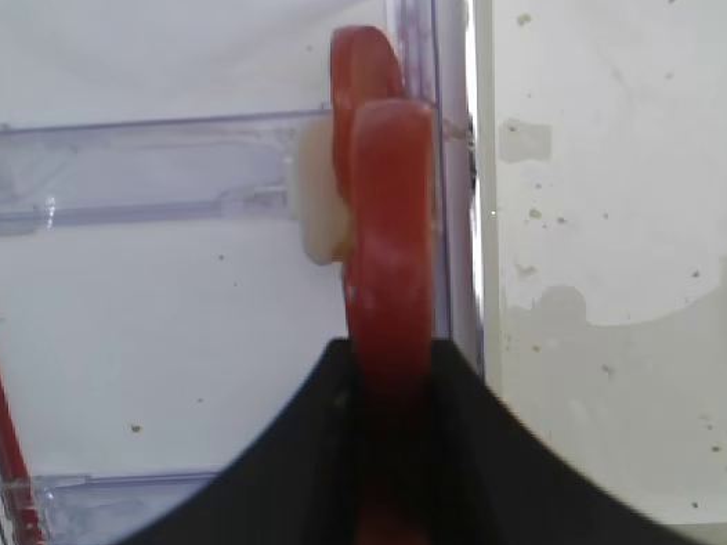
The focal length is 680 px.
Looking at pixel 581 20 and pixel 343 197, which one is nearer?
pixel 343 197

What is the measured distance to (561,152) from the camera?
219 millimetres

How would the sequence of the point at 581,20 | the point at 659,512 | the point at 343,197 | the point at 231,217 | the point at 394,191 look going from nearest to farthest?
the point at 394,191 < the point at 343,197 < the point at 581,20 < the point at 231,217 < the point at 659,512

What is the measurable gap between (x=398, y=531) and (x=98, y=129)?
0.17 meters

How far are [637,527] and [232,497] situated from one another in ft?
0.13

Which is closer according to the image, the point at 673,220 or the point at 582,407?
the point at 673,220

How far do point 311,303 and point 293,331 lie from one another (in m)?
0.01

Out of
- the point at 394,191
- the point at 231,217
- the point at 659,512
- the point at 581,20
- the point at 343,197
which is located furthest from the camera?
the point at 659,512

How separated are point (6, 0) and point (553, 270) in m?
0.20

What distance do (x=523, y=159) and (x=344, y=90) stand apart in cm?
8.5

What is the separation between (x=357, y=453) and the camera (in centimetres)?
10.3

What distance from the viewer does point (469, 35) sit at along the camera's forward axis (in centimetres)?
20.9

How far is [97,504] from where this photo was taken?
0.930 feet

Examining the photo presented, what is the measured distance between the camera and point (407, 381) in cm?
10.8

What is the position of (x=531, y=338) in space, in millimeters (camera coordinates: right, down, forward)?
(60, 24, 243)

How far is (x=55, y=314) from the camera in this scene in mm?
255

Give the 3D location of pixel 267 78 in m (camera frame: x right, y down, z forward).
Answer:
(-0.031, -0.063, 0.219)

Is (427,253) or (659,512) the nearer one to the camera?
(427,253)

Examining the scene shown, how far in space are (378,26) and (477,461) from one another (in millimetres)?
166

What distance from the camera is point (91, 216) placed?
0.24 m

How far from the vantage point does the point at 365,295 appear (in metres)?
0.10

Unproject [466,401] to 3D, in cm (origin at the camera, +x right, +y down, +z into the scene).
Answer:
(1.4, 1.8, 9.3)

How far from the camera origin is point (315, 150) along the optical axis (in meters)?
0.17
